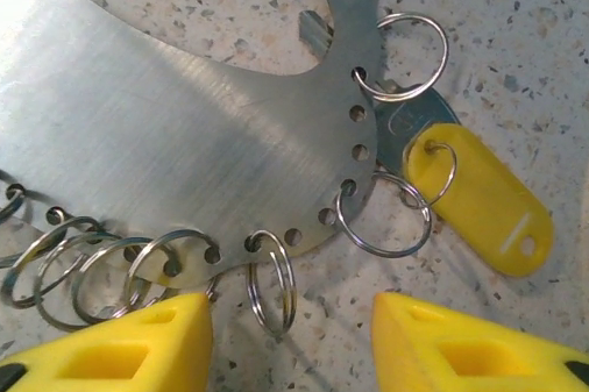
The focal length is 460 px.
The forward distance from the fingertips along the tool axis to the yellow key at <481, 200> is 3.3cm.
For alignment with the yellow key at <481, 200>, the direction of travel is right.
